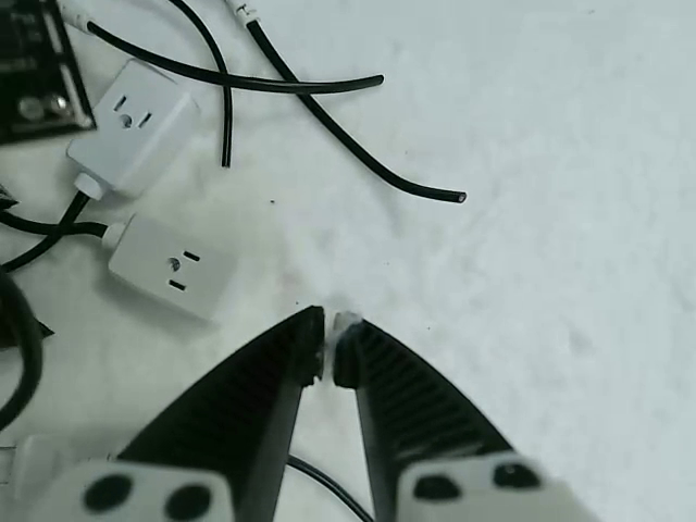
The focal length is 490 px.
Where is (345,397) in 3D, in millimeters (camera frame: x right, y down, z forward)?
(-5, 55, 197)

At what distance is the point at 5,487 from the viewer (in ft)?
0.62

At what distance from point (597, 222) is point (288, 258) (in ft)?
0.44

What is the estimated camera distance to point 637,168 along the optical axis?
216mm

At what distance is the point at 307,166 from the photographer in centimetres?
21.0

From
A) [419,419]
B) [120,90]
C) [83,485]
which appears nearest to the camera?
[83,485]

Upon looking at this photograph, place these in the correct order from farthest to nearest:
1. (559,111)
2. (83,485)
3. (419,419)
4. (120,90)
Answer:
1. (559,111)
2. (120,90)
3. (419,419)
4. (83,485)

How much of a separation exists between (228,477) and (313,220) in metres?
0.14

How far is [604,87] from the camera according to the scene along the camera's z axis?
8.67 inches

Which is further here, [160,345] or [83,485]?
[160,345]

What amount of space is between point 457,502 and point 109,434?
0.547 ft

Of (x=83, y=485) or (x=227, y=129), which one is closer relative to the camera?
(x=83, y=485)

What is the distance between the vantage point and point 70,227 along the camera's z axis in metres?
0.20

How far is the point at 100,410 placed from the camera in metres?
0.19

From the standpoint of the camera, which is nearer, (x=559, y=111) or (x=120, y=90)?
(x=120, y=90)

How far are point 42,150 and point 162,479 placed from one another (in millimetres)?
184

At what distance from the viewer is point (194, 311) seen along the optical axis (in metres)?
0.18

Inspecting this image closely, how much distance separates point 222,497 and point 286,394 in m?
0.04

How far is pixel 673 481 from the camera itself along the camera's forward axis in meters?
0.20

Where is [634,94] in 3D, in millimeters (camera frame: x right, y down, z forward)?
(124, -75, 220)

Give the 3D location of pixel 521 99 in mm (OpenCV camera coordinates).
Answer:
(73, -72, 218)

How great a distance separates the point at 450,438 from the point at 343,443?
0.11m

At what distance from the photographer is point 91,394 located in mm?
195
